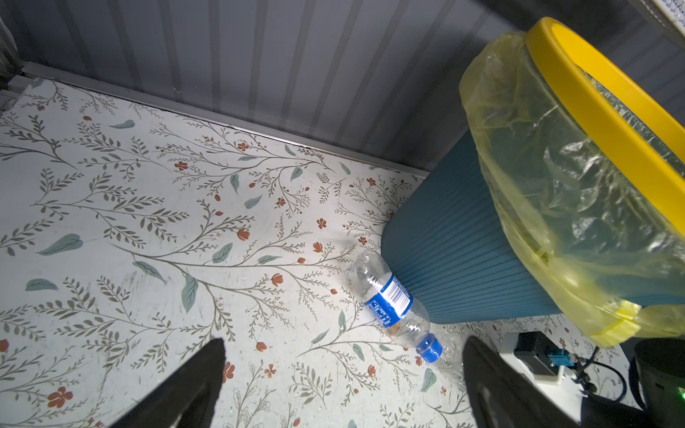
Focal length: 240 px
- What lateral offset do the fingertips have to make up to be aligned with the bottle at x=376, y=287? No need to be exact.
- Roughly 2 inches to the right for the bottle at x=376, y=287.
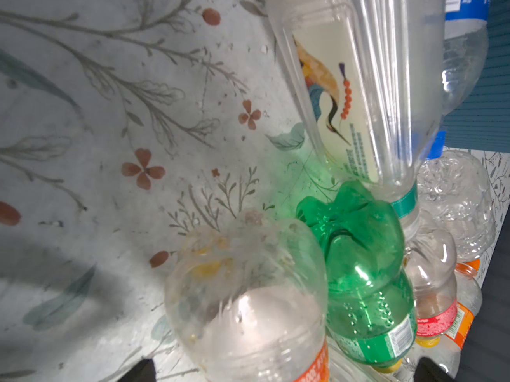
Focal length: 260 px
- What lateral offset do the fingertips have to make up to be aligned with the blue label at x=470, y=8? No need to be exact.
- Roughly 4 inches to the right for the blue label at x=470, y=8.
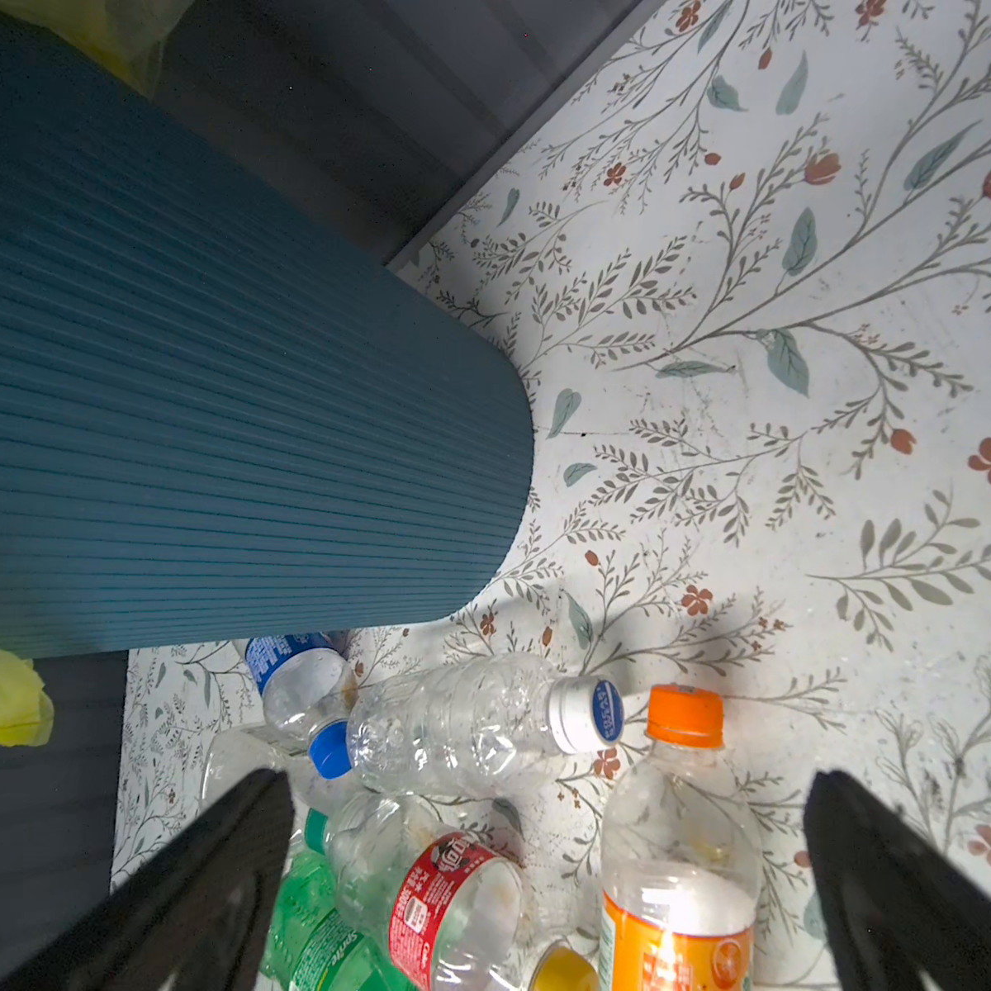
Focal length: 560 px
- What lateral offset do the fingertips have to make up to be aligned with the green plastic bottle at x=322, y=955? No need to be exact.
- Roughly 5 inches to the left for the green plastic bottle at x=322, y=955.
